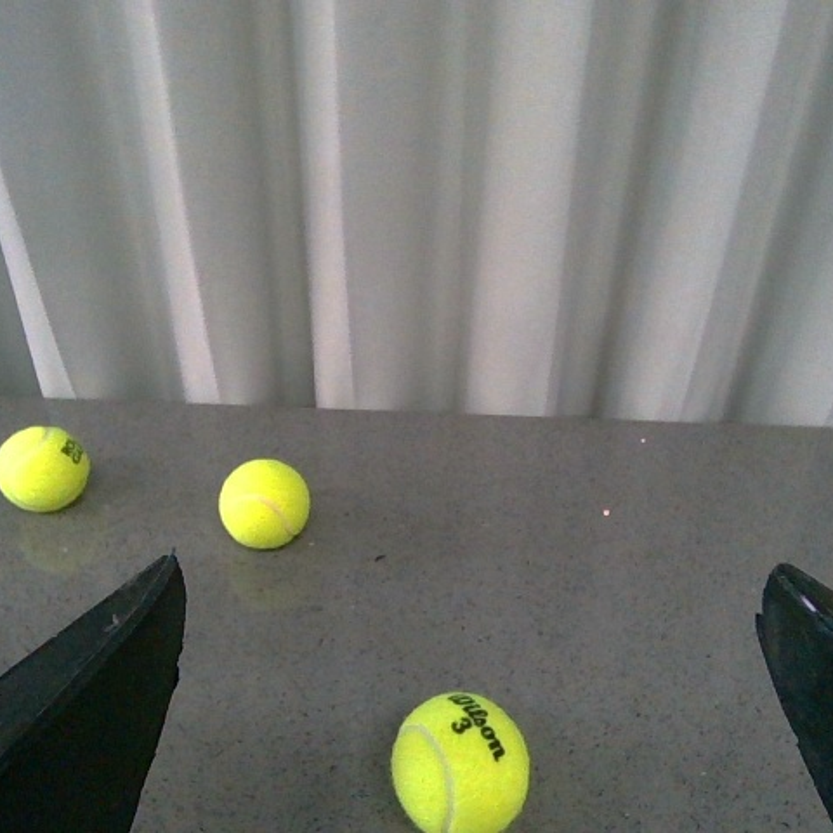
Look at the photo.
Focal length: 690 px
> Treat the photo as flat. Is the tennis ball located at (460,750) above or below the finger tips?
The tennis ball located at (460,750) appears below the finger tips in the photo.
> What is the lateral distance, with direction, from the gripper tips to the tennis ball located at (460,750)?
Estimate: 0.017 meters to the right.
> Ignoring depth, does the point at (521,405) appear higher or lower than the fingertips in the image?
The point at (521,405) is higher in the image.
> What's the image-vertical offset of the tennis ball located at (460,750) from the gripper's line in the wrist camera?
Move 0.220 meters down.
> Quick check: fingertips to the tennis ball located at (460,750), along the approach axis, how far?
0.124 meters.
